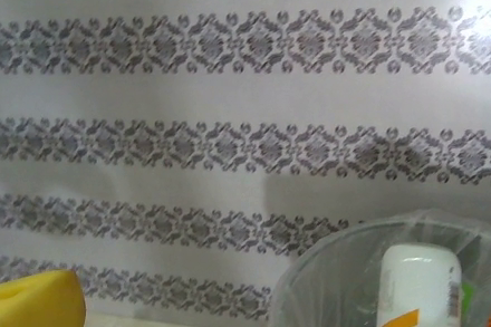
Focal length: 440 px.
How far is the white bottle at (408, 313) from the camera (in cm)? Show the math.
True size ~ 6.6 cm
Endpoints: (377, 311), (460, 318)
Size in the image = sqrt((460 - 377)**2 + (318 - 311)**2) = 83 px
Depth = focal length * true size / size in the image = 440 * 6.6 / 83 = 35.0 cm
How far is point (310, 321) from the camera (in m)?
0.440
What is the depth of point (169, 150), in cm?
59.0
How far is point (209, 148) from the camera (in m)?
0.575
